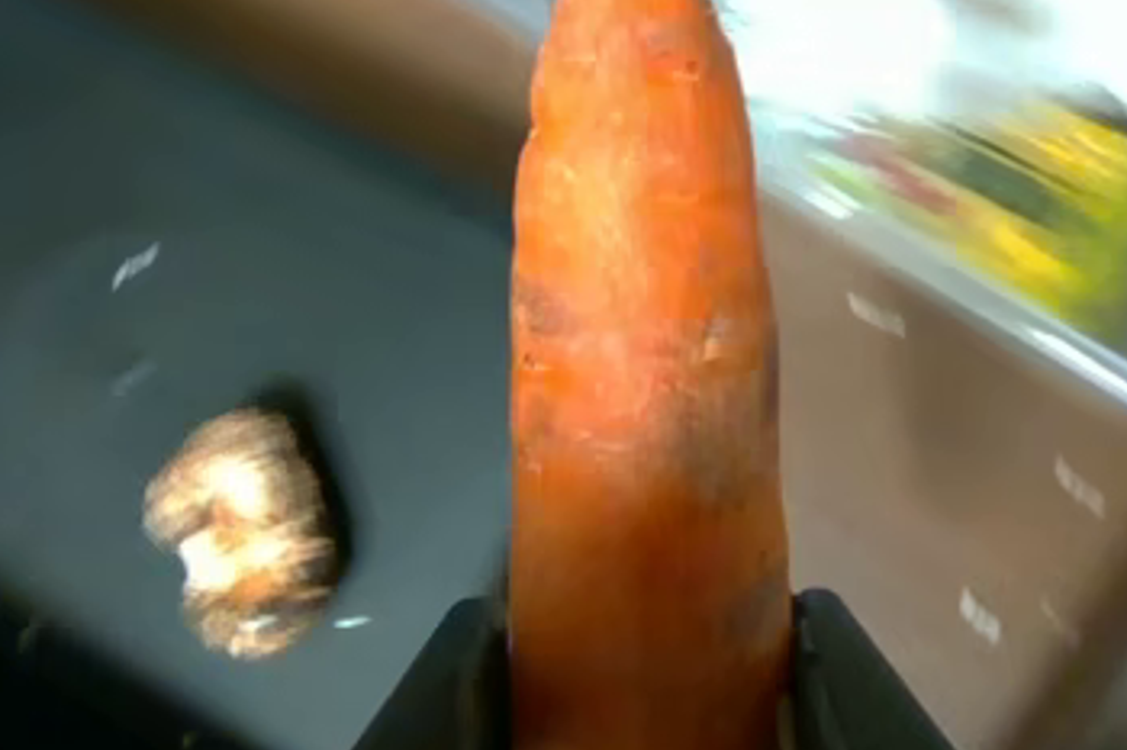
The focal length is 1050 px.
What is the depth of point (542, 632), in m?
0.078
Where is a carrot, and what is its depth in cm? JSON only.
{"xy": [652, 548], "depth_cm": 7.6}
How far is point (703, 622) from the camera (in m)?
0.076
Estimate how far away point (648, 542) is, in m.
0.076
